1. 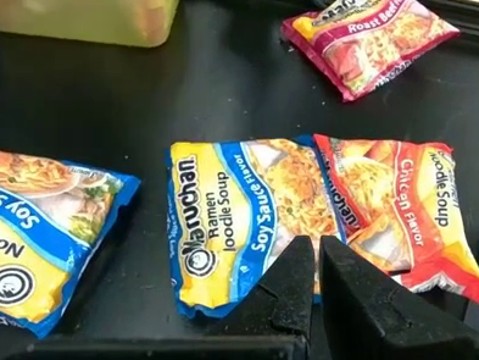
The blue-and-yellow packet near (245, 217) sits 27 cm from the camera.
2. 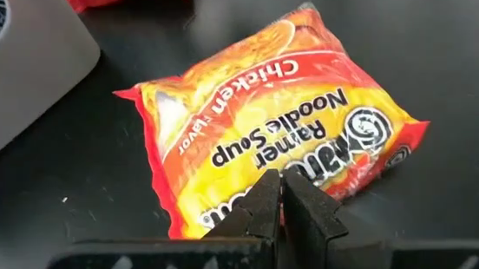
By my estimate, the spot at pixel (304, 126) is 12 cm from the camera.
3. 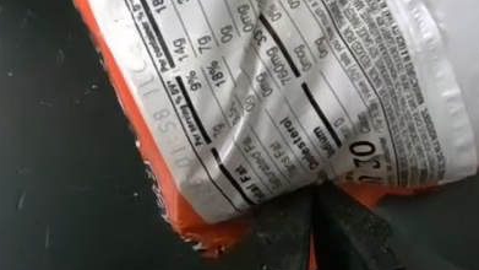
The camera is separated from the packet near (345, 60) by 8 cm.
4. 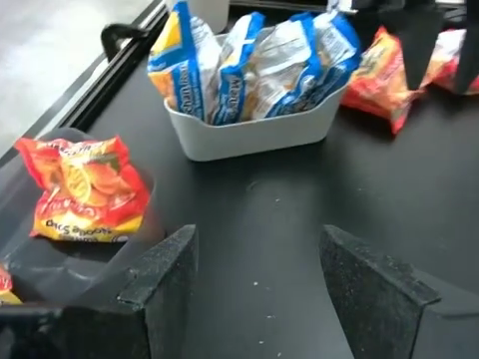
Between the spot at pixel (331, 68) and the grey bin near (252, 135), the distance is 10 cm.
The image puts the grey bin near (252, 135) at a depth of 35 cm.
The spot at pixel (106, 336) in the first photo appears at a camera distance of 25 cm.
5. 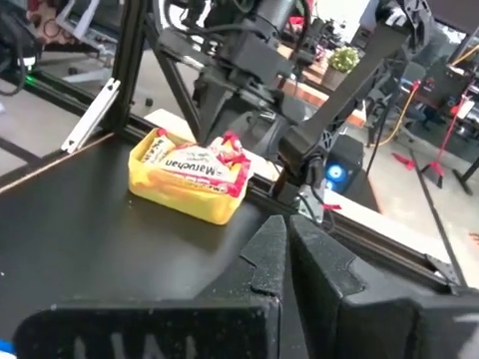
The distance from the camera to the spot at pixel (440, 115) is 400 cm.
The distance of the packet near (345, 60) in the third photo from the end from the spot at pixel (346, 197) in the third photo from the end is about 3 cm.
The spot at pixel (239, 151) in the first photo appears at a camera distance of 30 cm.
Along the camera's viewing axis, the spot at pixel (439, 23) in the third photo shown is 8 cm out.
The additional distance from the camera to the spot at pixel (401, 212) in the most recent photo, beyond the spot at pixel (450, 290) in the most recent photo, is 212 cm.
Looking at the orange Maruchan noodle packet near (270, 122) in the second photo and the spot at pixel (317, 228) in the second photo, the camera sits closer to the spot at pixel (317, 228) in the second photo.
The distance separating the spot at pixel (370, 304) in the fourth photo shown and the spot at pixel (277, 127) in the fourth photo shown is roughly 29 cm.
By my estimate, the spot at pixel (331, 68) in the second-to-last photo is 33 cm from the camera.
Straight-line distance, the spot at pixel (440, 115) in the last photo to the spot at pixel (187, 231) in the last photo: 449 cm.
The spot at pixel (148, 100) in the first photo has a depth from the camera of 36 cm.
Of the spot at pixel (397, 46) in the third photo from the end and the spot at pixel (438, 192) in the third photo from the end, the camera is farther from the spot at pixel (438, 192) in the third photo from the end.
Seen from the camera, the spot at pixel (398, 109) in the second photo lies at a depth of 12 cm.
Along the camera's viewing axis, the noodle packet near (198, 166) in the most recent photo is 49 cm out.
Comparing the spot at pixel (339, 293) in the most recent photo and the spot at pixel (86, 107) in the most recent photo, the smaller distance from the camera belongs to the spot at pixel (339, 293) in the most recent photo.
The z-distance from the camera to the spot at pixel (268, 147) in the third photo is 9 cm.
